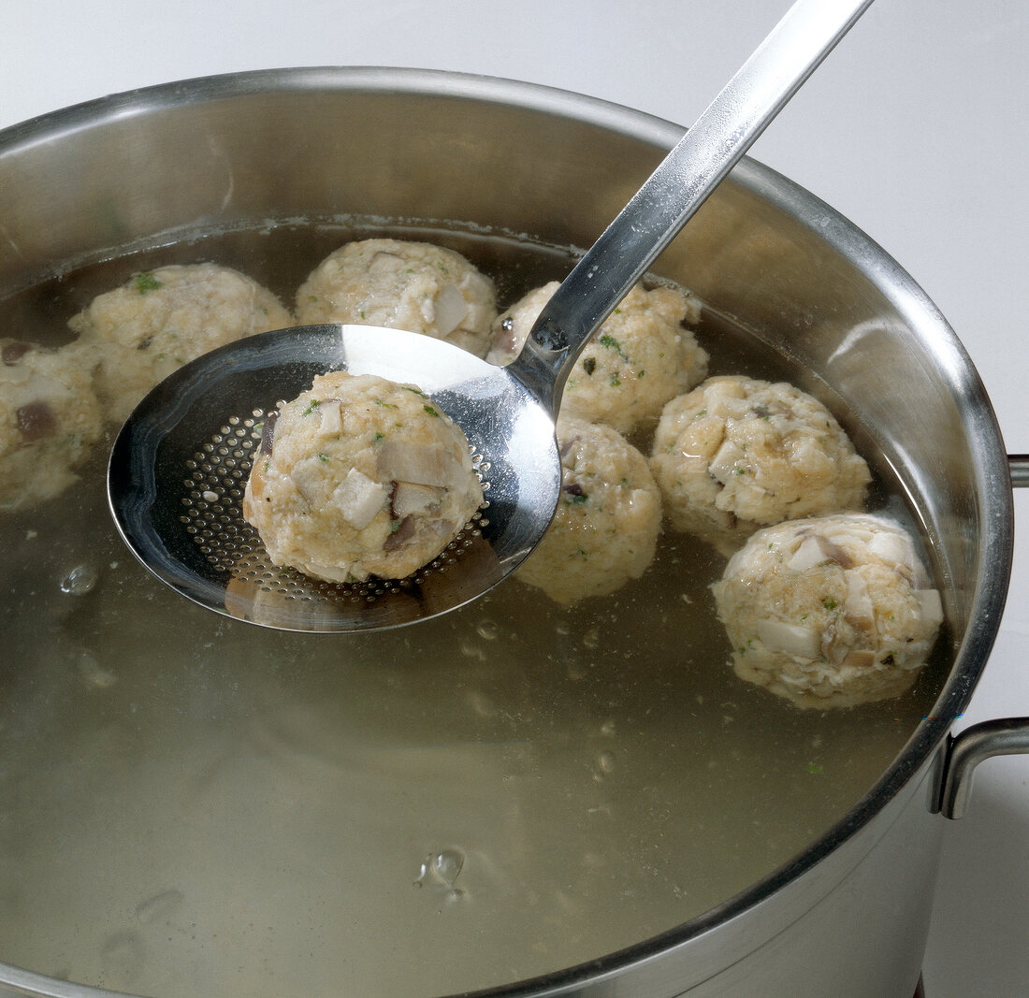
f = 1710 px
1. Say the depth of pixel (319, 307). In centimetres, please.
52.7
2. How far is the dumpling on spoon at (360, 481) from where the picture was taken? In centimetres, please.
42.2
3. Pixel (574, 294) and pixel (490, 159): which one is nearer to the camera?
pixel (574, 294)
4. What distance is there between pixel (319, 307) and the dumpling on spoon at (360, 481)? In centimetres, please.
12.1
5. Pixel (236, 242) — depth? In centimetres, please.
56.0
6. What is the true 3D distance from pixel (574, 294) to pixel (490, 159)? In centimetres, please.
9.4
